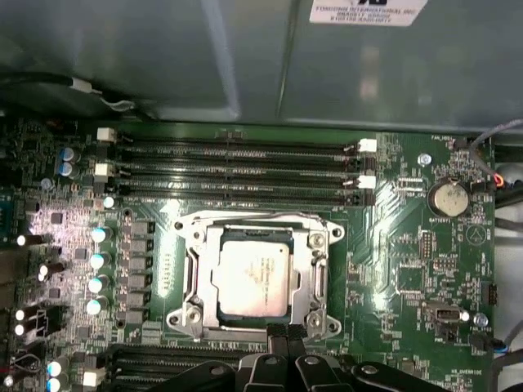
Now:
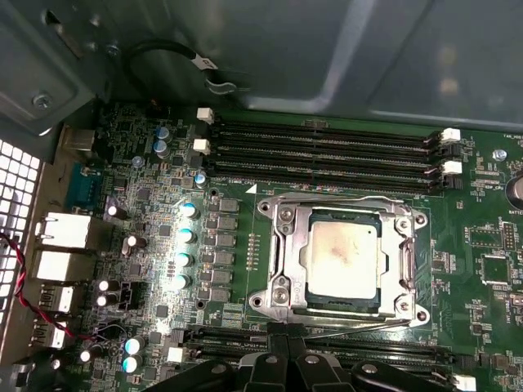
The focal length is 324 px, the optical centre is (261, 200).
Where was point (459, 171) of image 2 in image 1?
[373, 185]
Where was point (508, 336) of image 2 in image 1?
[417, 341]
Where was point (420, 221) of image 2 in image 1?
[337, 234]
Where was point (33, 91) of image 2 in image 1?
out of view
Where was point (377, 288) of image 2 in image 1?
[288, 306]
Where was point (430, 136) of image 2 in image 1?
[349, 144]
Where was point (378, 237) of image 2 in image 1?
[291, 254]
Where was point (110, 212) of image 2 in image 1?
[20, 243]
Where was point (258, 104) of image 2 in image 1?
[169, 115]
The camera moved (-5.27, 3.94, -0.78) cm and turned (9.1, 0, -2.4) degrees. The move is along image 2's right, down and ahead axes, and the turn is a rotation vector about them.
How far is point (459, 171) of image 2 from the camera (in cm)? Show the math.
Match in image 1: (373, 185)
Lens distortion: small
Without the rotation = (373, 185) rotated by (-9.1, 0, 2.4) degrees = (373, 241)
Parallax in x = 373 - 459 = -86 px
Pixels from centre = 373 - 261 = 112 px
Depth = (focal length × move right - pixels from centre × move ahead) / parallax = (324 × (-5.27) - 112 × (-0.78)) / (-86) = (-1707.48 - (-87.36)) / (-86) = -1620.12 / (-86) = 18.8 cm
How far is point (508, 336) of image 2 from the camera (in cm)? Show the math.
Match in image 1: (417, 341)
Lens distortion: small
Without the rotation = (417, 341) rotated by (-9.1, 0, 2.4) degrees = (423, 415)
Parallax in x = 423 - 508 = -85 px
Pixels from centre = 423 - 261 = 162 px
Depth = (focal length × move right - pixels from centre × move ahead) / parallax = (324 × (-5.27) - 162 × (-0.78)) / (-85) = (-1707.48 - (-126.36)) / (-85) = -1581.12 / (-85) = 18.6 cm
